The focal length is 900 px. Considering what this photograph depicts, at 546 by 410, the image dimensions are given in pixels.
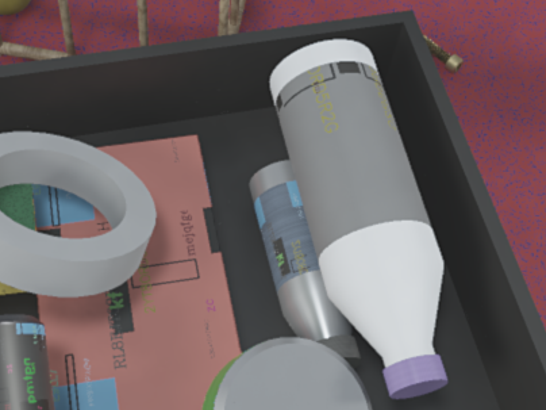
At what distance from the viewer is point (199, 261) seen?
0.530 meters

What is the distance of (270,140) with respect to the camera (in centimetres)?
60.4

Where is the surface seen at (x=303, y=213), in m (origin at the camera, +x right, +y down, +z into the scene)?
(0.018, 0.005, 0.530)

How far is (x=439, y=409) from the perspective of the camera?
52.2 cm

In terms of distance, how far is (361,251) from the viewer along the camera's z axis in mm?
464

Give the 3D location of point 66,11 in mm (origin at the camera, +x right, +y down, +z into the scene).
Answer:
(-133, -125, 573)

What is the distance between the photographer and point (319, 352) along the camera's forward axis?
18.26 inches

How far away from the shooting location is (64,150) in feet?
1.653

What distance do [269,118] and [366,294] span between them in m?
0.190

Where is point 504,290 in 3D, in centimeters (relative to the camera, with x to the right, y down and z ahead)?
(12.5, 4.6, 49.2)

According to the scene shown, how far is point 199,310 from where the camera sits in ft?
1.690

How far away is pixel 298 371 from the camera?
457 millimetres

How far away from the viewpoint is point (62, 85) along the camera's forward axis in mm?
544
